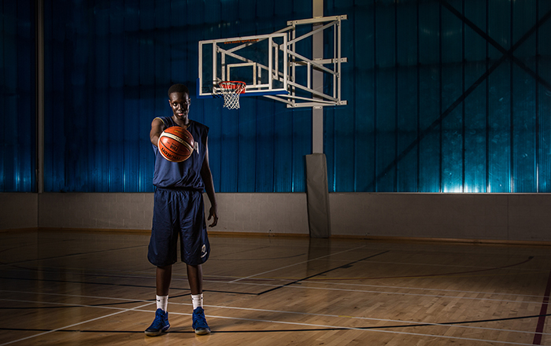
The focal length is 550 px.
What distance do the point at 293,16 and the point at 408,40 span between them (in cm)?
299

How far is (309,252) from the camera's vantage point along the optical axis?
10023 millimetres

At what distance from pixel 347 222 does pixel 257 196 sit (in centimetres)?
237

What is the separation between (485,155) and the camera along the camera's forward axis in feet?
40.4

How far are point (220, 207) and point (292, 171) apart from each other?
214 centimetres

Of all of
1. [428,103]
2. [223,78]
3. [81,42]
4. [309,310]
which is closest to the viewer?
[309,310]

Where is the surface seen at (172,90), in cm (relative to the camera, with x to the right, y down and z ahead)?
(-76, -61, 407)

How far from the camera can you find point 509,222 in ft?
39.0

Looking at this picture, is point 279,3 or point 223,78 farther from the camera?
point 279,3

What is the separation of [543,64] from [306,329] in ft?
33.5

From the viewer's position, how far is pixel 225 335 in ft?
13.4

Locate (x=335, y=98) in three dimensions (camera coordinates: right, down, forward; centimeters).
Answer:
(140, -172, 1273)

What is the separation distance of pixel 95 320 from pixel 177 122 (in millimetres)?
1833

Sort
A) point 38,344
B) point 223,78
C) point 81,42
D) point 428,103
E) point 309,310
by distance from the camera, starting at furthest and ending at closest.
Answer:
point 81,42, point 428,103, point 223,78, point 309,310, point 38,344

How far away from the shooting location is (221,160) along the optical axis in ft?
47.9

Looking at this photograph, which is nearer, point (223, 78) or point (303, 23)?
point (223, 78)

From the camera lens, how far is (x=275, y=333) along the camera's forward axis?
164 inches

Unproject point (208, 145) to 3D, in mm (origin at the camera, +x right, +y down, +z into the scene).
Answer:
(-1788, -751, 14773)

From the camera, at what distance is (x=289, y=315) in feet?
15.7

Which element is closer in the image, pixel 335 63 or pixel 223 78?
pixel 223 78

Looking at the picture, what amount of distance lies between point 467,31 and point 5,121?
12.5 meters

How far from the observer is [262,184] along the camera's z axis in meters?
14.2

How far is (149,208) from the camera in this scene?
1488 centimetres
